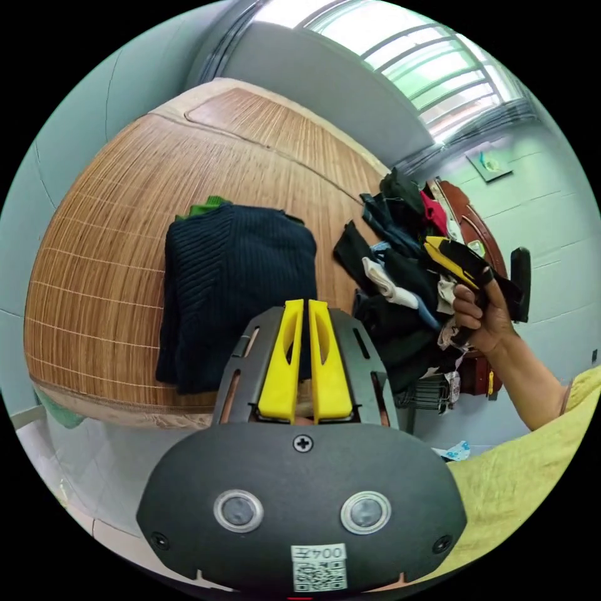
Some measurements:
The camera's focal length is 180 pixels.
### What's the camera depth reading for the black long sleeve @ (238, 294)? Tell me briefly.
23.0 centimeters or so.

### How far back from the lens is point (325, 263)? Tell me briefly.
Maybe 43.6 centimeters.

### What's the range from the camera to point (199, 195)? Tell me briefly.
Around 28.7 centimeters.

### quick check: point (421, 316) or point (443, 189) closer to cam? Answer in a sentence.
It looks like point (421, 316) is nearer.

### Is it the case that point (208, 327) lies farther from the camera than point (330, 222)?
No.

